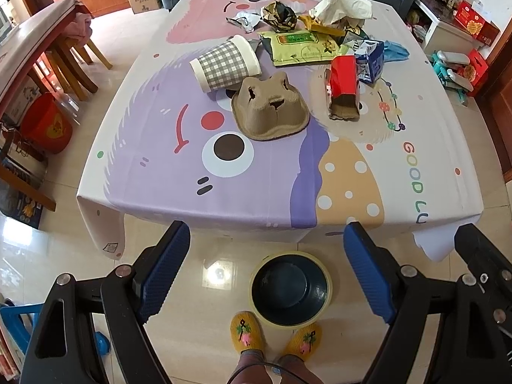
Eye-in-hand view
How wide is the brown pulp tray located at <270, 108> where the fingers would close on it, in cm? Leave out the unit.
10.1
Depth to the brown pulp tray located at <270, 108>, please. Use cm. Leave out the unit.
29.6
how far is the desk located at <444, 163> from the brown pulp tray located at <270, 108> in real life
Use cm. Leave out the unit.
29.2
Distance from the dark bin located at <291, 293> to the checked paper cup located at <225, 67>, in cm? Leave out the unit.
76.9
